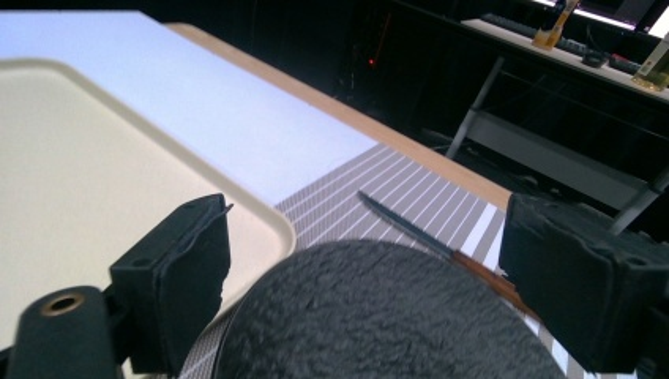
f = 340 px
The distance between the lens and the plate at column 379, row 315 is 22.7 centimetres.
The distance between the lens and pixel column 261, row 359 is 18.1 centimetres.
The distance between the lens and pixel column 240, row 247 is 25.5 centimetres.
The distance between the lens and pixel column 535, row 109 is 152.1 centimetres.
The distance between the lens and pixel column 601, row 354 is 6.5 centimetres.
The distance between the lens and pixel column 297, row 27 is 150.2 centimetres.
